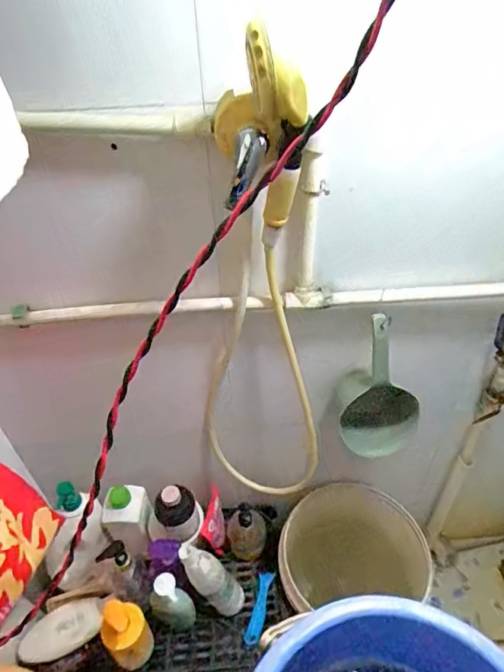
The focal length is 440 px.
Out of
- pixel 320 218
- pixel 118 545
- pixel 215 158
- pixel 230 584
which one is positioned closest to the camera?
pixel 215 158

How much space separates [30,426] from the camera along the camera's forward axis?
82.0cm

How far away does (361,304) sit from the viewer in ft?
2.211

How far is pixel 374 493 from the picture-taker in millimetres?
1044

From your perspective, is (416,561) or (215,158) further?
(416,561)

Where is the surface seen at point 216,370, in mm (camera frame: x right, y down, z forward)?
(-62, 61, 773)

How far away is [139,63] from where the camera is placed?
47.8 centimetres

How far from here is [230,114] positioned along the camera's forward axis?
48.6 cm

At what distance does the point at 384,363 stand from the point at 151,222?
1.357 feet

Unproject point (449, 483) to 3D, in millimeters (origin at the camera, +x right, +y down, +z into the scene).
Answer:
(485, 361, 1077)

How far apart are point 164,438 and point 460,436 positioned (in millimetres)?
658

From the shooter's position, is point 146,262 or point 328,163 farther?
point 146,262

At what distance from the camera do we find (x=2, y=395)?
2.529 ft

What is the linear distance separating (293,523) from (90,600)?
46.3 centimetres

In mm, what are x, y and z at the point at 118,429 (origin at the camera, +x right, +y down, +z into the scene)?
(-254, 177, 835)

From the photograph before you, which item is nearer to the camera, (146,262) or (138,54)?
(138,54)

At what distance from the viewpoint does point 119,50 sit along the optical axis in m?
0.419

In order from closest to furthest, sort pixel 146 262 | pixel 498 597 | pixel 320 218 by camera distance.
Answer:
1. pixel 320 218
2. pixel 146 262
3. pixel 498 597

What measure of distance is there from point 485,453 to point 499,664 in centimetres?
70.6

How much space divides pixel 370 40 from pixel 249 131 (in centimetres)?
27.9

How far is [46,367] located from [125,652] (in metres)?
0.537

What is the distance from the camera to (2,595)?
22.54 inches

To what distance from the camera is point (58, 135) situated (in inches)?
19.86
